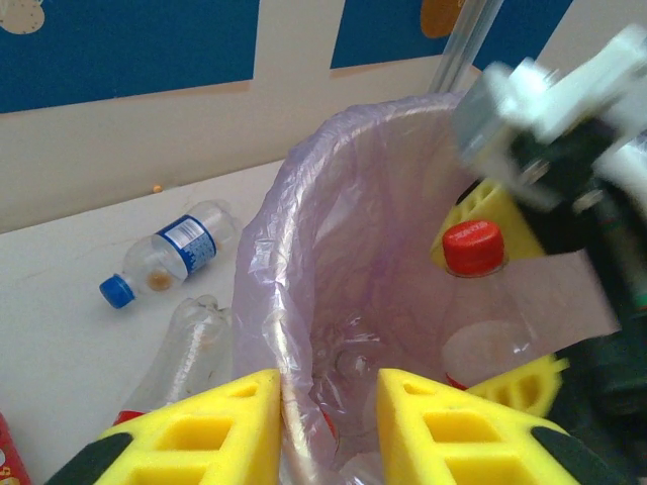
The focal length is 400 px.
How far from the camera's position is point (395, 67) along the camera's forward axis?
65.2cm

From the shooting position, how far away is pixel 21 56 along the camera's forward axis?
0.35m

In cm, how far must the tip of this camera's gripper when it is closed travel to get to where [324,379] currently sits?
15.1

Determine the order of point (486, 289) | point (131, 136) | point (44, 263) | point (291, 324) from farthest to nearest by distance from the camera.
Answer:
point (131, 136)
point (44, 263)
point (486, 289)
point (291, 324)

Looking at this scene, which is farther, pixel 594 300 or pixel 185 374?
pixel 185 374

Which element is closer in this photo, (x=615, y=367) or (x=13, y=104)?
(x=615, y=367)

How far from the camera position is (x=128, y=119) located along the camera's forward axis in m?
0.45

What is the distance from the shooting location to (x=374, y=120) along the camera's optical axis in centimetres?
18.1

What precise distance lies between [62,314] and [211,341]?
0.16m

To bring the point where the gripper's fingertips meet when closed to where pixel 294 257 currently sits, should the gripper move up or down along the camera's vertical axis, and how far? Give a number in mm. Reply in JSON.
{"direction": "up", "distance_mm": 30}

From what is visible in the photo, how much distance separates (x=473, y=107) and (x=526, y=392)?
0.337ft

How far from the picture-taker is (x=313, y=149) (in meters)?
0.16

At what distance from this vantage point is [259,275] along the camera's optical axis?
11.6cm

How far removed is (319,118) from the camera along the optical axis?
2.086 ft

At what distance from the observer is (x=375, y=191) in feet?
0.70

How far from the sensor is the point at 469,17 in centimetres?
65.3

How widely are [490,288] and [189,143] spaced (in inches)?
16.36

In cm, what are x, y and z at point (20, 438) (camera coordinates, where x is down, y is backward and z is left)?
(15.9, -32.0, 24.6)

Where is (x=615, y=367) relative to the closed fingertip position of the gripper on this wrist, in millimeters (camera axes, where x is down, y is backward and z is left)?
(2, -22, -84)

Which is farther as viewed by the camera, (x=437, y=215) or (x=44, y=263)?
(x=44, y=263)

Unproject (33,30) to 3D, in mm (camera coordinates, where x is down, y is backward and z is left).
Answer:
(-184, -343, 253)

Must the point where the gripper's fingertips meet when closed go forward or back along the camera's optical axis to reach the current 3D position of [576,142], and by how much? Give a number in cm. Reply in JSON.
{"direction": "forward", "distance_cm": 2.3}

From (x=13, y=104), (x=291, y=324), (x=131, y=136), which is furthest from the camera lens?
(x=131, y=136)

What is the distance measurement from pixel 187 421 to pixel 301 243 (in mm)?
70

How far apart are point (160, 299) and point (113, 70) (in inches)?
9.54

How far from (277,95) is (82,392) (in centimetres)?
42.1

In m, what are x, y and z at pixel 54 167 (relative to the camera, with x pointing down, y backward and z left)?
(-0.083, -0.438, 0.301)
